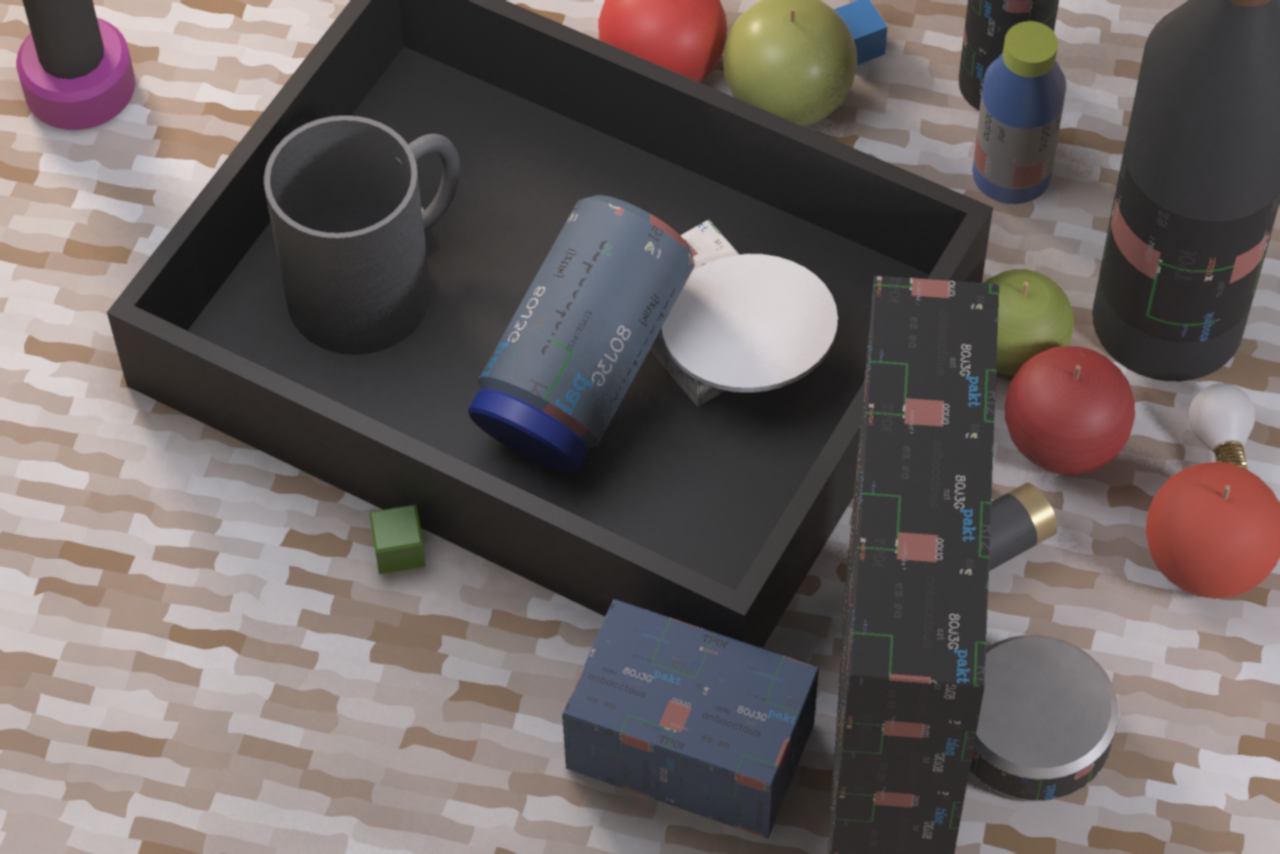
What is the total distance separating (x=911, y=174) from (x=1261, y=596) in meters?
0.31

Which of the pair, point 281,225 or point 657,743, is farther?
point 281,225

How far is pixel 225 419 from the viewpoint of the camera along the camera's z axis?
1741 millimetres

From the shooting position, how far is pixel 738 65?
1.83m

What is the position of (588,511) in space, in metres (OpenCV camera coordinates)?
(-0.029, 0.047, 1.723)

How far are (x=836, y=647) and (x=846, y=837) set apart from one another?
0.734 feet

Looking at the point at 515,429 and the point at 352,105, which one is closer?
the point at 515,429

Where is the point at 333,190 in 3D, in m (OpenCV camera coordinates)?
(-0.177, -0.136, 1.781)

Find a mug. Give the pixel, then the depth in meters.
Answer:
(347, 194), 1.787 meters

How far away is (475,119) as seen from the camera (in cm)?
187.3

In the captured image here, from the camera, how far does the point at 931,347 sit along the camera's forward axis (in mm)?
1424

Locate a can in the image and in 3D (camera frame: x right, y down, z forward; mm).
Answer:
(1043, 719), at (211, 153, 1615)

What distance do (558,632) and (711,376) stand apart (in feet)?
0.55

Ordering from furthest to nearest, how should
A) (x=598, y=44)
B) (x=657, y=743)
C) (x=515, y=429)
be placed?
(x=598, y=44)
(x=515, y=429)
(x=657, y=743)

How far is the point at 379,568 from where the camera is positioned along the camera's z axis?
5.575 ft

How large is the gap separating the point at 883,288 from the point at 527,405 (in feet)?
0.98

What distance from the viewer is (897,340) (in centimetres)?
142.6

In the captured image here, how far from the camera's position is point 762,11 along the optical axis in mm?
1830

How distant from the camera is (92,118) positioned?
1.86 m
